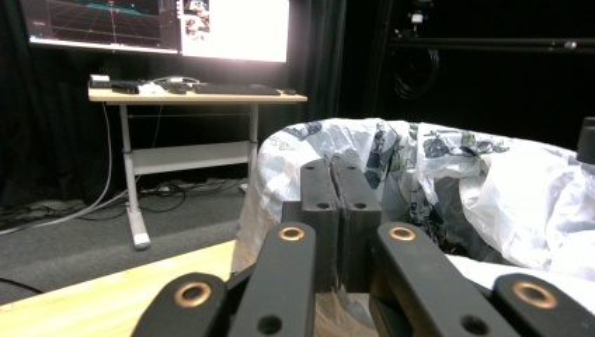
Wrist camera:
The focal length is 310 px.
1. What is the range offset of the spot at column 21, row 209 behind the spot at column 493, row 232?
The spot at column 21, row 209 is 4.7 ft farther back.
2. Which has the larger distance to the camera, the spot at column 470, row 93 or the spot at column 139, row 146?
The spot at column 139, row 146, I'd say.
3. From this vantage point, how far off is the spot at column 121, row 61?
About 5.2 ft from the camera.
4. Compute the depth of the spot at column 148, row 187 in camera coordinates.
The depth is 6.5 ft.
5. does the spot at column 194, row 114 exceed 4 ft in distance from the camera
yes
6. How far is the spot at column 21, row 209 from the spot at column 493, row 232?
Straight line: 7.2 ft.
